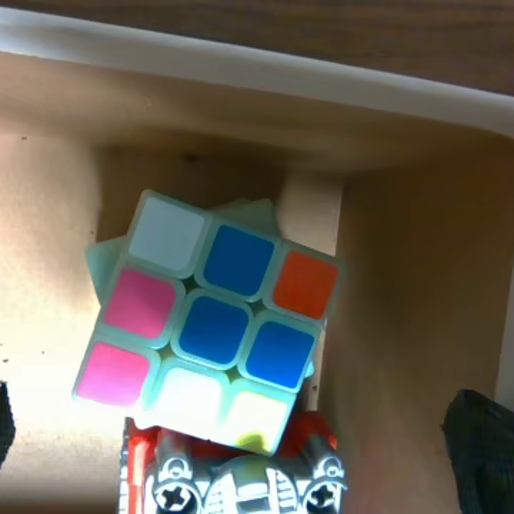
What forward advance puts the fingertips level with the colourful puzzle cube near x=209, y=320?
0.028 m
